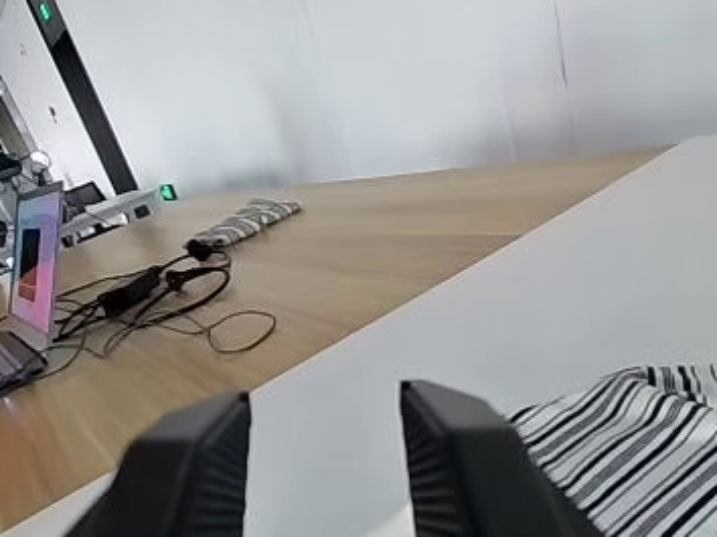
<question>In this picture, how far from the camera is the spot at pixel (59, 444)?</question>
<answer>~0.527 m</answer>
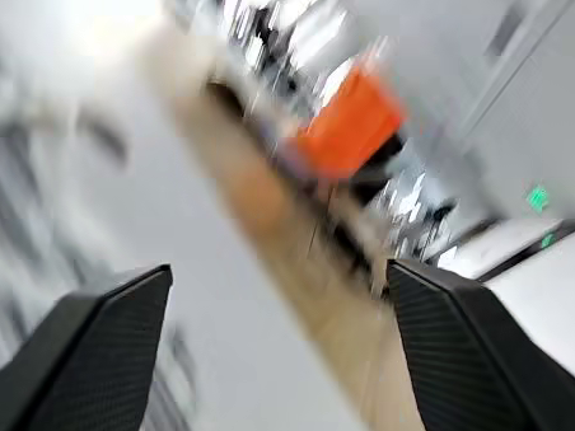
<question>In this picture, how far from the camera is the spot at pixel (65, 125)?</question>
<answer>~0.234 m</answer>
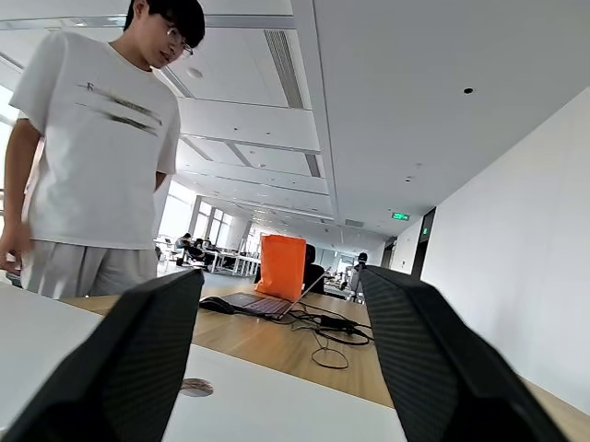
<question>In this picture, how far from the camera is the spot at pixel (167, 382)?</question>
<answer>~0.075 m</answer>
